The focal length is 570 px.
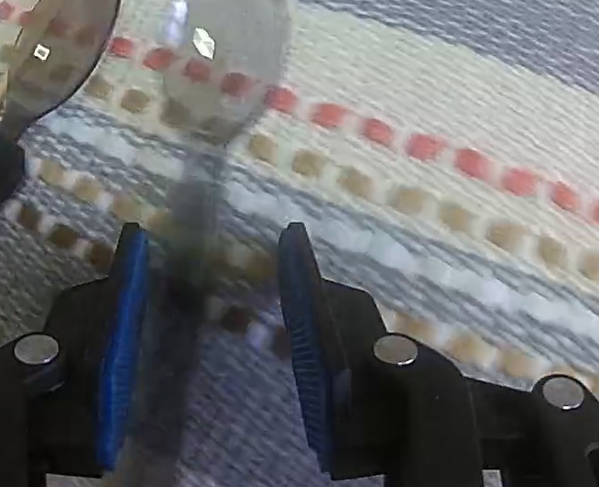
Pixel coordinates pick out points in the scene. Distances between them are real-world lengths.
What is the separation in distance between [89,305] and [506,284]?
0.093 metres

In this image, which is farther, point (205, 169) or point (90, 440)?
point (205, 169)

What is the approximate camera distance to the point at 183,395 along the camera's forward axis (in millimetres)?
130

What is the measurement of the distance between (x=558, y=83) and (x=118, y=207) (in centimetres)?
12.2

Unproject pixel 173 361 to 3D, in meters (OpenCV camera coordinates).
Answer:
(-0.029, 0.029, 0.132)

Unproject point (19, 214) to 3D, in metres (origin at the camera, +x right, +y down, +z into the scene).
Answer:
(-0.077, -0.006, 0.143)

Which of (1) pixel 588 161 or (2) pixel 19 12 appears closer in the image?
(1) pixel 588 161

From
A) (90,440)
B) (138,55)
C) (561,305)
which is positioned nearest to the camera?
(90,440)

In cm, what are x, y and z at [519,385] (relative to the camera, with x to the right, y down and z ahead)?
(5.2, 3.6, 12.4)

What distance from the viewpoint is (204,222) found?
0.138m

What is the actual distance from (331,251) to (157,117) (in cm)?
5.9

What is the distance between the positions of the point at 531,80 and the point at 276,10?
74mm

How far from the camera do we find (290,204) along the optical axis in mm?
138

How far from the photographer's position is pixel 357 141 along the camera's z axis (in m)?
0.139

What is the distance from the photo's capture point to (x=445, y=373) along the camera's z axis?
0.081 metres

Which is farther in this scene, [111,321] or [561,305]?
[561,305]

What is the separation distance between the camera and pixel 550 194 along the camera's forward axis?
0.433 ft

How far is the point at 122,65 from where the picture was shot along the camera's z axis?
15.0 cm

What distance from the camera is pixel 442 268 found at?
131 mm

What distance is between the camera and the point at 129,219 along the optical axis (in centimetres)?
14.0

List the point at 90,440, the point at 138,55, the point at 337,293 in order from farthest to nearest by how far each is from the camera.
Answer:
the point at 138,55 → the point at 337,293 → the point at 90,440

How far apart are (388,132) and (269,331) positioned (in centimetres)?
5.7
